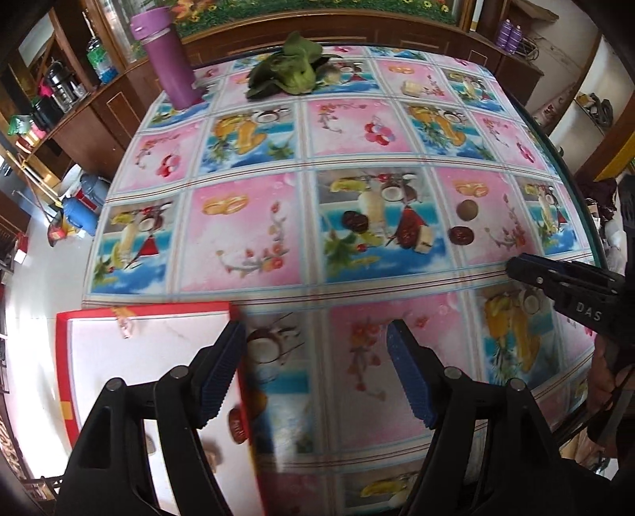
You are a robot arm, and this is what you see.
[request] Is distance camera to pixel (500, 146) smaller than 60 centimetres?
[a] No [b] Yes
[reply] [b] Yes
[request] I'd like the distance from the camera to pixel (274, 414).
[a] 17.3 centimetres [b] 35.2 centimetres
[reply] [a] 17.3 centimetres
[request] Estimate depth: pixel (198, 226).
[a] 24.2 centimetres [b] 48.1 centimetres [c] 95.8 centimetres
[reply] [a] 24.2 centimetres
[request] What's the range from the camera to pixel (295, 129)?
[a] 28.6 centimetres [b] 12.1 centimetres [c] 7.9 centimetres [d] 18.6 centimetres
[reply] [a] 28.6 centimetres
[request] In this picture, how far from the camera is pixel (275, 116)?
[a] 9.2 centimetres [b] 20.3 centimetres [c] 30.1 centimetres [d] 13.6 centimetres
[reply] [c] 30.1 centimetres
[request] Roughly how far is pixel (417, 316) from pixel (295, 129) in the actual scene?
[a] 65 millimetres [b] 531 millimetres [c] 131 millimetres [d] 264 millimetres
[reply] [d] 264 millimetres
